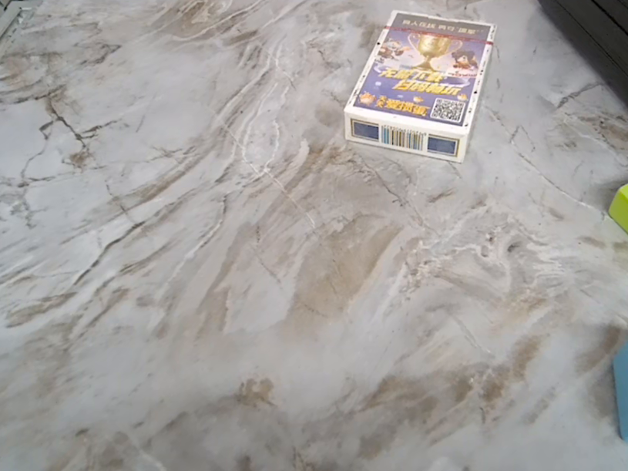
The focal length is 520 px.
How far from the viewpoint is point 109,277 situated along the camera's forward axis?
0.735 ft

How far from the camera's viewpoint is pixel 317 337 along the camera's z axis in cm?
19.7

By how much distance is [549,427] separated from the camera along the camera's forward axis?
6.63 inches

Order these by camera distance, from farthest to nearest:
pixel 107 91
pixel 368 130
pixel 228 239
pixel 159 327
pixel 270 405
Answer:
1. pixel 107 91
2. pixel 368 130
3. pixel 228 239
4. pixel 159 327
5. pixel 270 405

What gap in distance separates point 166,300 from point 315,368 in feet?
0.223

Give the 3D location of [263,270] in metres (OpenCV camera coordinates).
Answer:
(-0.021, 0.014, 0.218)

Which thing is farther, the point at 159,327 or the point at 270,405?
the point at 159,327

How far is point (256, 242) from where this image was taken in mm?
228

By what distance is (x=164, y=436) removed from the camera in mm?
181

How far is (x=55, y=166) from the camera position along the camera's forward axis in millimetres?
269

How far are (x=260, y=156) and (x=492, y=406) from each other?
0.152 metres

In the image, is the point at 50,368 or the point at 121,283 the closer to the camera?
the point at 50,368

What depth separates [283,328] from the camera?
20.1 cm

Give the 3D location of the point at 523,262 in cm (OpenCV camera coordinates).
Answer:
(8.6, 1.1, 20.7)

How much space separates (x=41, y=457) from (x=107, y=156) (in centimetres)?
14.0

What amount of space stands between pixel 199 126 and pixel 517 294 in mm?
177

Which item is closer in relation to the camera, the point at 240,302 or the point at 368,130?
the point at 240,302

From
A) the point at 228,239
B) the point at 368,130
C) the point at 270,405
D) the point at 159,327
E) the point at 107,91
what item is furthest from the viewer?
the point at 107,91

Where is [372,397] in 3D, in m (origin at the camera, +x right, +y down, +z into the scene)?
(0.021, 0.053, 0.181)

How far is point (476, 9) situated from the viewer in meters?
0.323

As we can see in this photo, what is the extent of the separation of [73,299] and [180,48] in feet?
0.554

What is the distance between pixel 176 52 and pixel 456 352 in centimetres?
23.9

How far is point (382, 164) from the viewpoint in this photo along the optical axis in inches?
9.79
